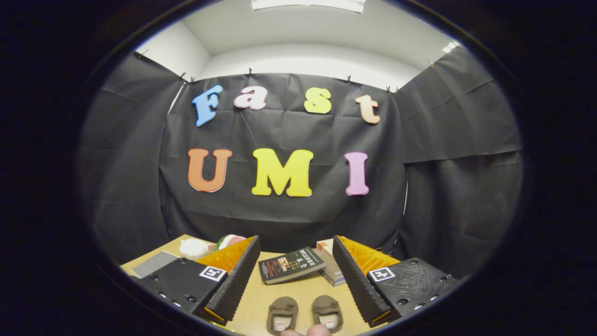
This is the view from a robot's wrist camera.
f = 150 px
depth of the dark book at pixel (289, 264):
0.498 m.
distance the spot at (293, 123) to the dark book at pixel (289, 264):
0.888 m.
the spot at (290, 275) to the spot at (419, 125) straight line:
1.259 m.
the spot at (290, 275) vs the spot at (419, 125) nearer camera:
The spot at (290, 275).
